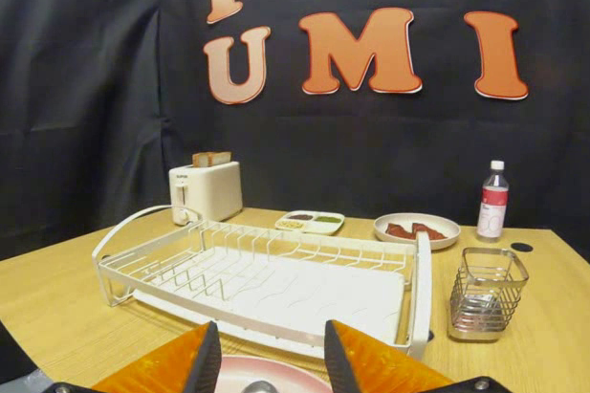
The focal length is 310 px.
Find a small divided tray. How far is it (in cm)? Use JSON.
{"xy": [309, 221], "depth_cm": 70.3}
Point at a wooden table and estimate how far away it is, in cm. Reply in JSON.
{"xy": [60, 301], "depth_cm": 34.5}
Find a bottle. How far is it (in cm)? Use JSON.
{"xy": [492, 202], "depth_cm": 50.9}
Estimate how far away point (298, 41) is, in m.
0.81
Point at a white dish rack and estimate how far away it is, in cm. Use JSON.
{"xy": [261, 287], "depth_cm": 40.1}
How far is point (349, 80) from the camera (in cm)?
77.1
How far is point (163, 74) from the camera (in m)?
1.10
